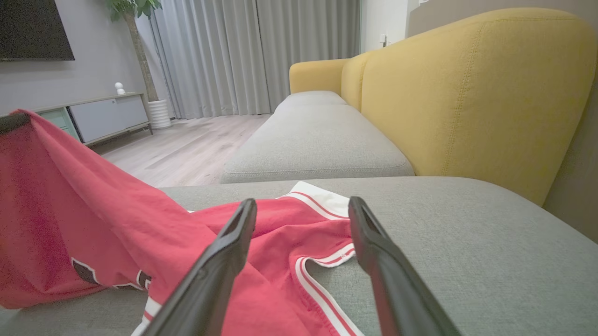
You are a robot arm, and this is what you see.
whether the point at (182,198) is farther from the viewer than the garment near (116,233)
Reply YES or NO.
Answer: YES
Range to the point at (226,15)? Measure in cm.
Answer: 325.9 centimetres from the camera.
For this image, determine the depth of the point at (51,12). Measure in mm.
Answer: Roughly 1896 millimetres from the viewpoint.
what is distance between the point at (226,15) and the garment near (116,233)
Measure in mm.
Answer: Close to 4054 millimetres.
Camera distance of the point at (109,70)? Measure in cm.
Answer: The depth is 260.4 centimetres.
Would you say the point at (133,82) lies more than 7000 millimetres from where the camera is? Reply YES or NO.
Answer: NO
